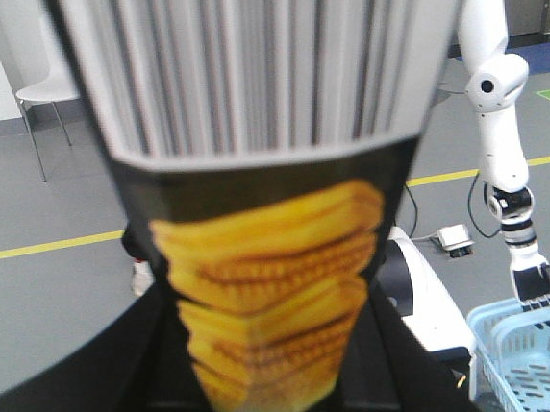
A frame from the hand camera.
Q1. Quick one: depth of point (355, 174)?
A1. Its depth is about 0.063 m.

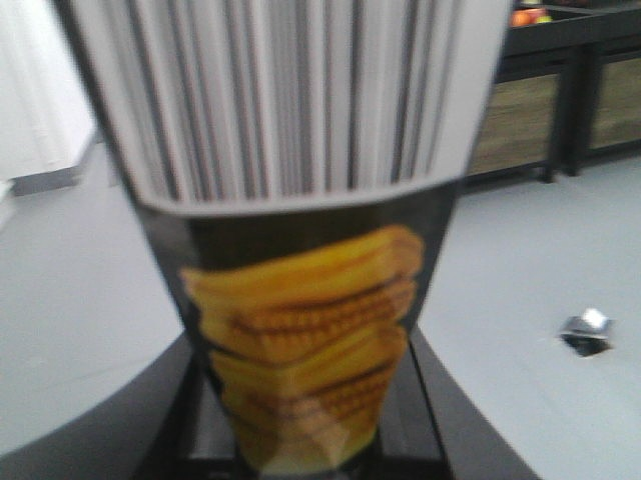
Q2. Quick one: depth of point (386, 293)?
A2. Its depth is about 0.068 m.

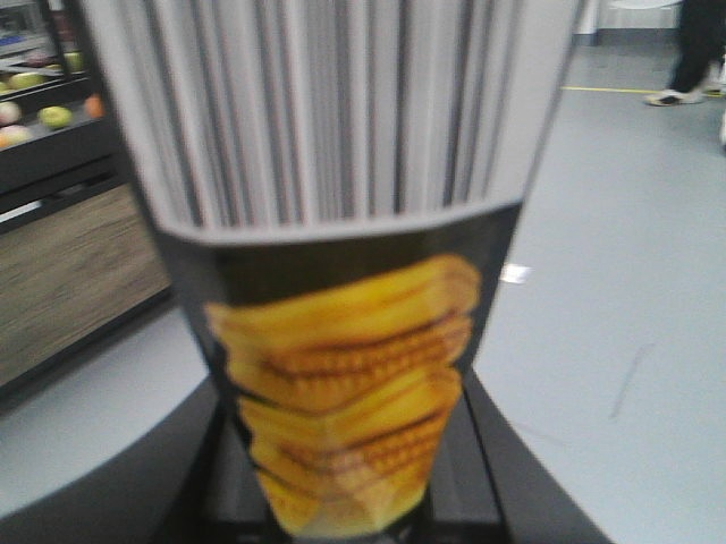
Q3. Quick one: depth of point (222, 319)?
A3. Its depth is about 0.065 m.

